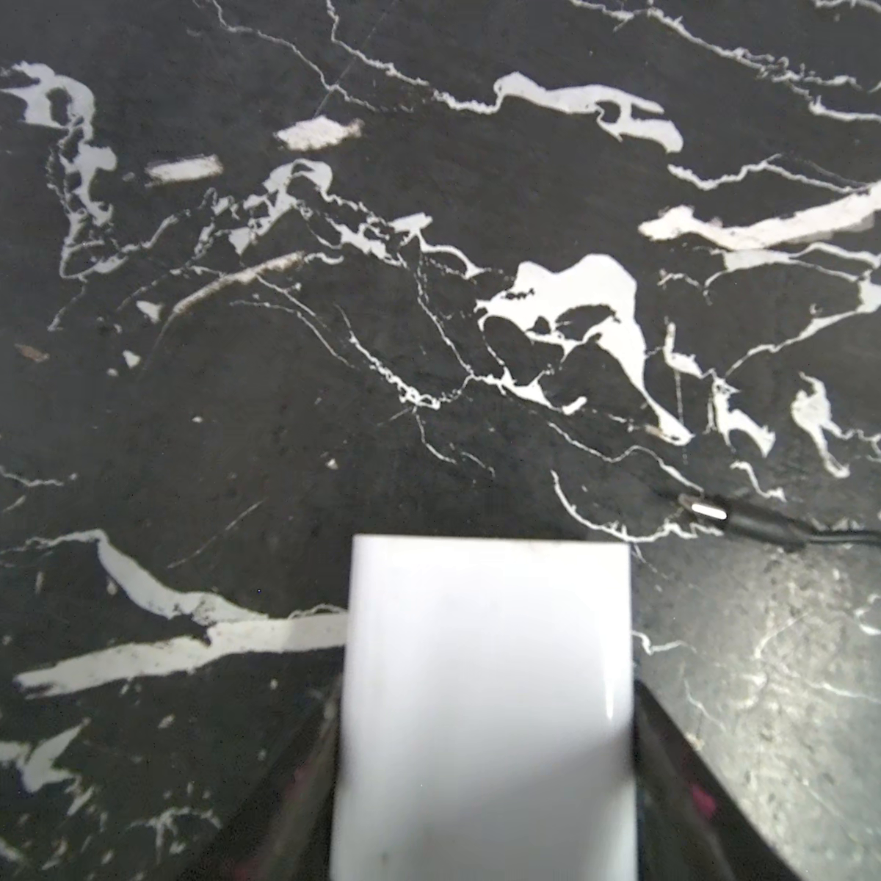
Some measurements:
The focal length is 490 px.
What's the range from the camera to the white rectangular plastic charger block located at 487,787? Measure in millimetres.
69 mm
